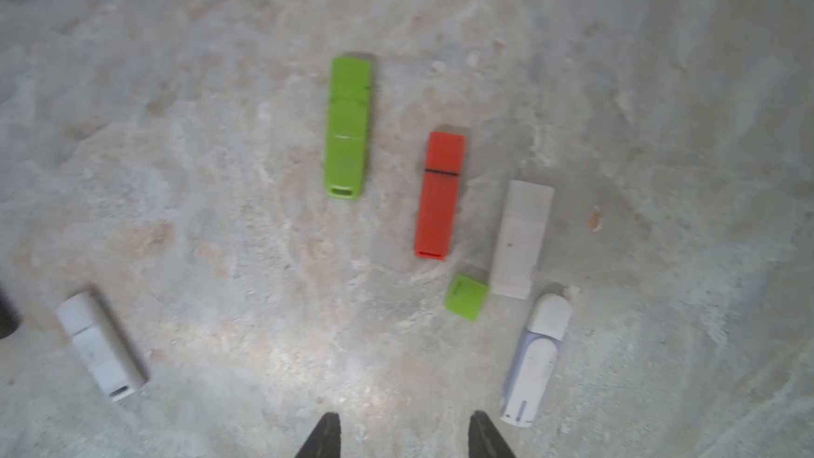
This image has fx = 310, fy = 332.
Prompt: The lilac-white drive @ 534,362 stays where it is. Does the capped green drive @ 348,127 need to be moved left or right to reach it?
Response: Right.

Prompt: which side of the image does the white drive @ 521,239 need to move toward to line up with the gripper?
Response: Left.

Prompt: With respect to the picture, does the red drive @ 440,196 head down or up to reach the lilac-white drive @ 534,362?
Response: Down.

Prompt: State whether the red drive @ 440,196 appears to the right or left of the fingertips in the image.
Response: Right.

Prompt: Starting at the capped green drive @ 348,127 in the picture, would you move down or up to reach the lilac-white drive @ 534,362?
Response: Down.

Prompt: To be placed on the white drive @ 521,239, does the capped green drive @ 348,127 have to go down or up in the frame?
Response: Down.

